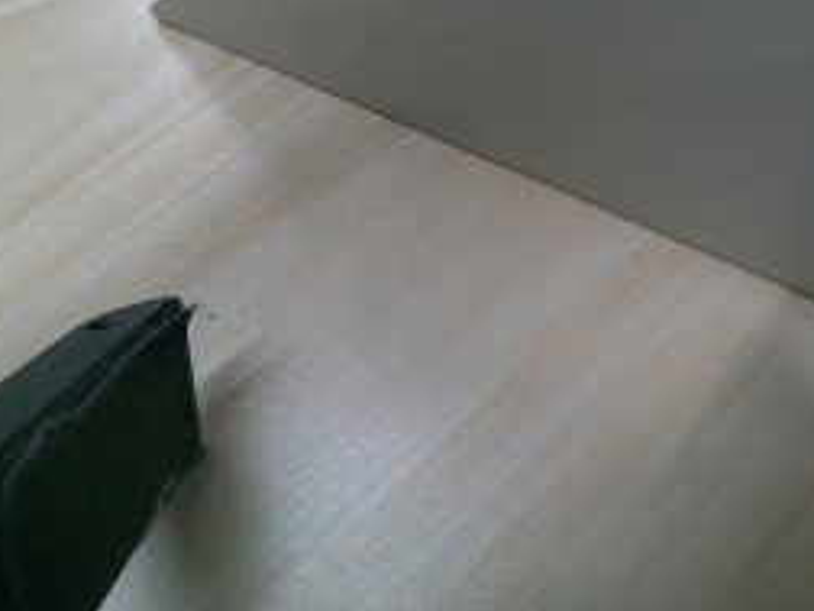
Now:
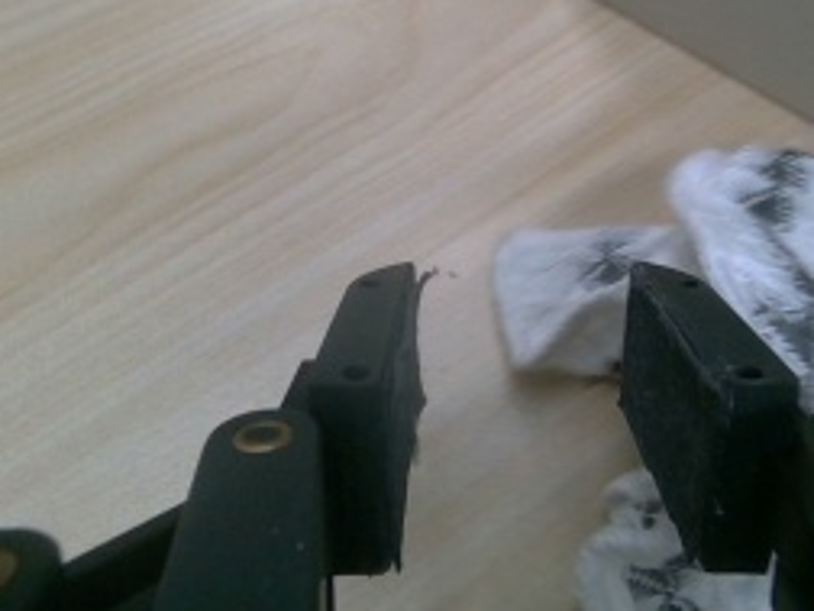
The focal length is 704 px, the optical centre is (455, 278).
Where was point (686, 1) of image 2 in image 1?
[313, 33]
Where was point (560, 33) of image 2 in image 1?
[169, 104]
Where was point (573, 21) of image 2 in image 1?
[191, 83]
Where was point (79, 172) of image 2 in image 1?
out of view
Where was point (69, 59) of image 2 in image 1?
out of view
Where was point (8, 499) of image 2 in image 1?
out of view
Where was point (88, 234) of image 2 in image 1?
out of view
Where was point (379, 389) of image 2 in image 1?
on the gripper
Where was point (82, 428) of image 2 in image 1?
out of view
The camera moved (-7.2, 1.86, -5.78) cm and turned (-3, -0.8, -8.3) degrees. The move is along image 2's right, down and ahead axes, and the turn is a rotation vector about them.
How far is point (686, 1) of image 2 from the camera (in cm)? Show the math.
Same point in image 1: (313, 33)
Lens distortion: small
Without the rotation = (313, 33) rotated by (3, 0.8, 8.3) degrees = (361, -26)
Shift in x = 361 - 686 = -325 px
Pixels from centre = 361 - 455 = -94 px
Depth = (focal length · move right - pixels from centre · move ahead) / shift = (704 · (-7.2) - (-94) · (-5.78)) / (-325) = (-5068.8 - 543.32) / (-325) = -5612.12 / (-325) = 17.3 cm
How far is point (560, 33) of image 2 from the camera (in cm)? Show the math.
Same point in image 1: (169, 104)
Lens distortion: small
Without the rotation = (169, 104) rotated by (3, 0.8, 8.3) degrees = (207, 26)
Shift in x = 207 - 560 = -353 px
Pixels from centre = 207 - 455 = -248 px
Depth = (focal length · move right - pixels from centre · move ahead) / shift = (704 · (-7.2) - (-248) · (-5.78)) / (-353) = (-5068.8 - 1433.44) / (-353) = -6502.24 / (-353) = 18.4 cm
